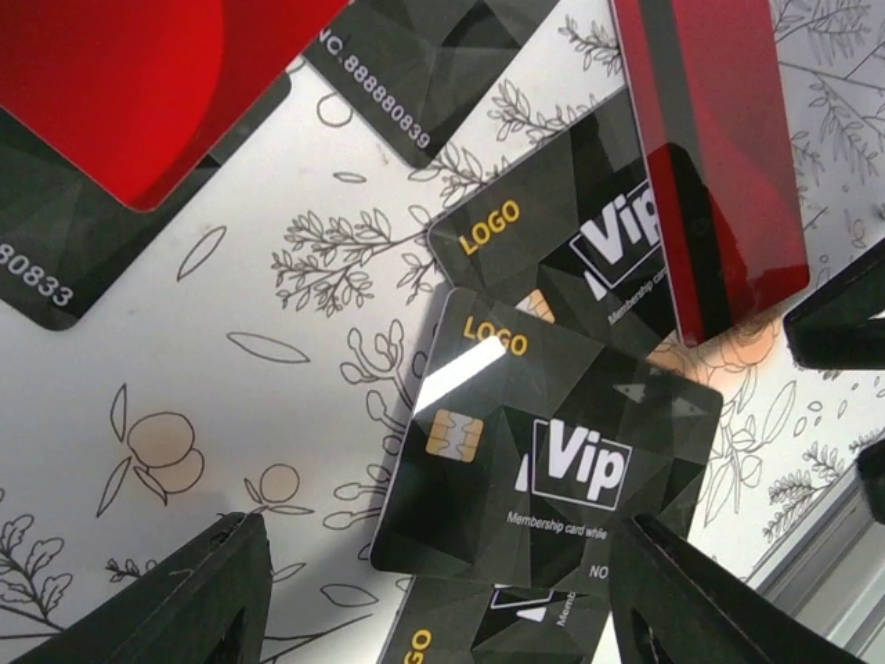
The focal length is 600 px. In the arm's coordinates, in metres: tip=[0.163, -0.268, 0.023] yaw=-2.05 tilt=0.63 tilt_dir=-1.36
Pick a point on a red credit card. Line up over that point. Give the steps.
Red credit card: pixel (699, 42)
Spot straight below the gripper: (398, 514)
Gap right in the image ≈ 0.079 m
Gap up in the image ≈ 0.100 m
Image right, in the arm's axes = (cos(yaw), sin(yaw)) = (cos(-2.05), sin(-2.05)) = (-0.461, -0.887)
Image up, in the arm's axes = (-sin(yaw), cos(yaw)) = (0.887, -0.461)
Move = gap right × image right + gap up × image up = 0.079 × (-0.461, -0.887) + 0.100 × (0.887, -0.461) = (0.052, -0.116) m
New position = tip + move = (0.163, -0.268) + (0.052, -0.116) = (0.215, -0.384) m
Length of the move = √(0.052² + (-0.116)²) = 0.127 m
Lined up to begin with (within 0.02 m)? 0.127 ≥ 0.02, so no
